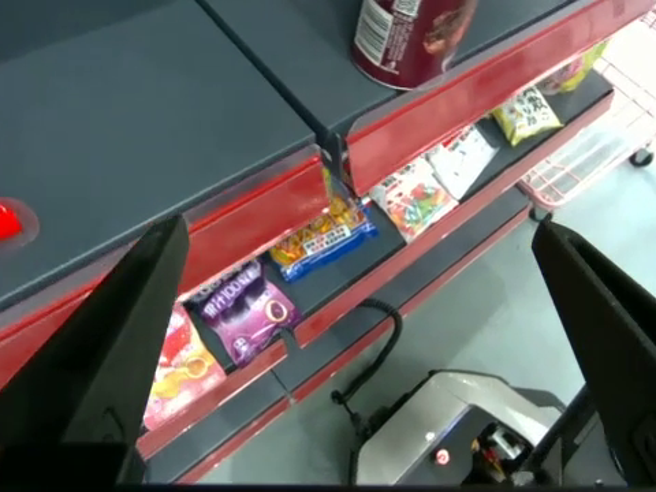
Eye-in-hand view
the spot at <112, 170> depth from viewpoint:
23 centimetres.
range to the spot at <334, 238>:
67 centimetres.
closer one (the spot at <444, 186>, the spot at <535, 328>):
The spot at <444, 186>.
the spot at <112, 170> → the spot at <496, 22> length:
27 centimetres.
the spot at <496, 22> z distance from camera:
32 centimetres.
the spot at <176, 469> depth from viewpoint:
89 centimetres.
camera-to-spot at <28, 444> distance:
6 centimetres.
